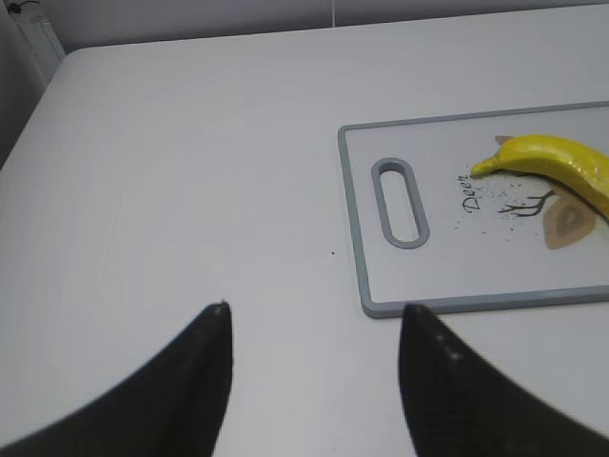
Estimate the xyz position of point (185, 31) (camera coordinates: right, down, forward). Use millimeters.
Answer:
(-178, -266, 685)

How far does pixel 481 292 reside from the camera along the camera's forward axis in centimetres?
37.1

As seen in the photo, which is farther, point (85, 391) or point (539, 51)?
point (539, 51)

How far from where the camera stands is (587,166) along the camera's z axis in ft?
1.334

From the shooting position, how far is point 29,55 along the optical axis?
63.8cm

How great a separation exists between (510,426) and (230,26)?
2.281 ft

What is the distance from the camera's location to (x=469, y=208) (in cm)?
42.6

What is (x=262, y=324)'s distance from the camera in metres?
0.374

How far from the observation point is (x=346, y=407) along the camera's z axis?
12.88 inches

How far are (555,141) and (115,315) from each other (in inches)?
16.28

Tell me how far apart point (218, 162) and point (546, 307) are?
338mm

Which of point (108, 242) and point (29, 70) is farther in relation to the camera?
point (29, 70)

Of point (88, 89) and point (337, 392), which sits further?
point (88, 89)

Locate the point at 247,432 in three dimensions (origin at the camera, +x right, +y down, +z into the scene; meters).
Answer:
(-0.041, 0.149, 0.322)

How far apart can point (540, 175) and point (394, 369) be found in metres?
0.238

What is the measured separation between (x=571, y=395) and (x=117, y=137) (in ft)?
1.660

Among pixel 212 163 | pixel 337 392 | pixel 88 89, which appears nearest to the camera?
pixel 337 392

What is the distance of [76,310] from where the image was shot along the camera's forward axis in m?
0.398

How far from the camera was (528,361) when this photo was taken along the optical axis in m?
0.339

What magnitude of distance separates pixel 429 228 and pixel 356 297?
0.095 m

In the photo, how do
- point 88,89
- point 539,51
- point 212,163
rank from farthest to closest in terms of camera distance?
point 88,89, point 539,51, point 212,163

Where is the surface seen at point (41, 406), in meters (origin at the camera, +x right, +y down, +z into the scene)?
(-0.196, 0.141, 0.347)

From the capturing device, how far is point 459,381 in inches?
3.25
